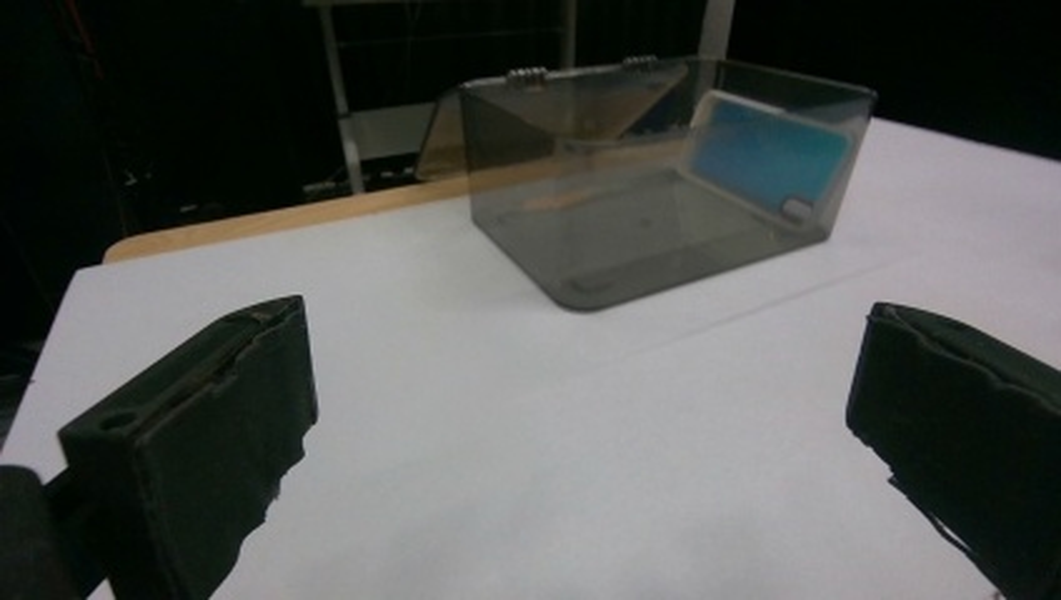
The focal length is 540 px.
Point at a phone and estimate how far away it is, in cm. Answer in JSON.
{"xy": [766, 156], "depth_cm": 30.8}
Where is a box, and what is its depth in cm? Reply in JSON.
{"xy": [656, 168], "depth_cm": 27.6}
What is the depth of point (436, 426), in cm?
23.5
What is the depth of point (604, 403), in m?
0.25
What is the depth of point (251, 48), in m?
1.39
